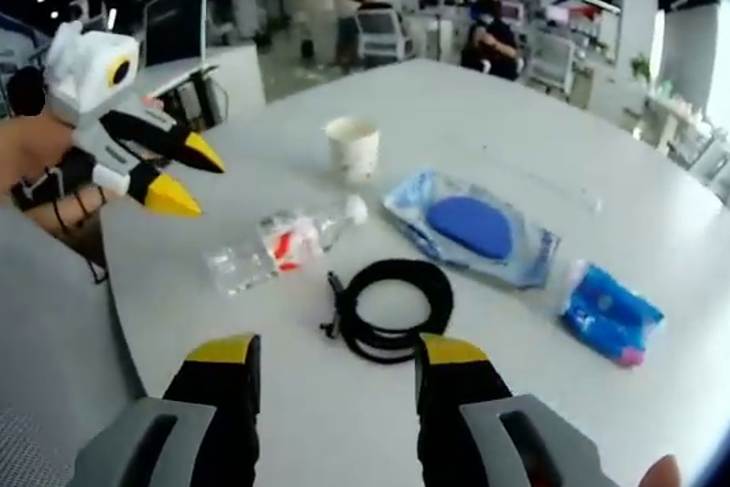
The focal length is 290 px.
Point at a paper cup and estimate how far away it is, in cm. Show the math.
Pixel: (356, 168)
Edges: (330, 150), (377, 150)
Size in pixels = 377 − 330 = 47 px
Actual size ≈ 5.9 cm
Distance from the camera = focal length × actual size ÷ size in pixels = 290 × 5.9 ÷ 47 = 36.4 cm
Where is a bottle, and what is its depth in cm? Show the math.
Pixel: (295, 236)
Edges: (277, 212), (299, 267)
Size in pixels = √((299 − 277)² + (267 − 212)²) = 59 px
Actual size ≈ 5.9 cm
Distance from the camera = focal length × actual size ÷ size in pixels = 290 × 5.9 ÷ 59 = 29.0 cm
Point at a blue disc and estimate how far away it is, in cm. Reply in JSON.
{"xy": [465, 220], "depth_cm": 31.0}
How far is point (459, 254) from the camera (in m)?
0.285
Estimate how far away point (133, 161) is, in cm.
18.7
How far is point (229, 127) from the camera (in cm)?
61.5
